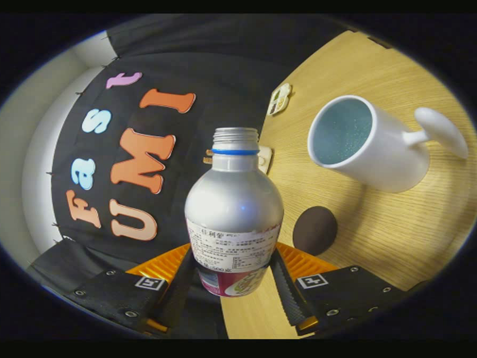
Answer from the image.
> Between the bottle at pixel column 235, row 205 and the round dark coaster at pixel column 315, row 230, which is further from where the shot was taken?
round dark coaster
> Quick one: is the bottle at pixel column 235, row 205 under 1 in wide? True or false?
False.
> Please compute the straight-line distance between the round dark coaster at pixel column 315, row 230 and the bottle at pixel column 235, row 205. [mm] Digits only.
219
